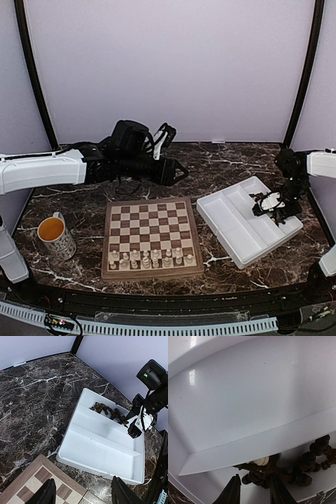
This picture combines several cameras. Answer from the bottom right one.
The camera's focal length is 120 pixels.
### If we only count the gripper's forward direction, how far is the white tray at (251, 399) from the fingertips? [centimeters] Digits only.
3.1

